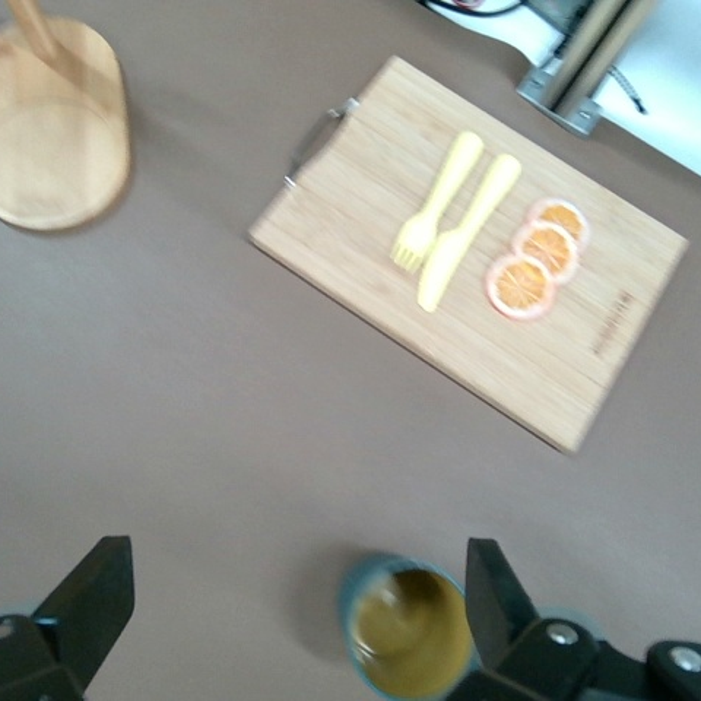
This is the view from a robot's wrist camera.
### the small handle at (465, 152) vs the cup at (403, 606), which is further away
small handle

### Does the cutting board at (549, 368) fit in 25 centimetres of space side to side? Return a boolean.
false

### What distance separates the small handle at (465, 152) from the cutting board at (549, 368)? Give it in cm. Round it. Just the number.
21

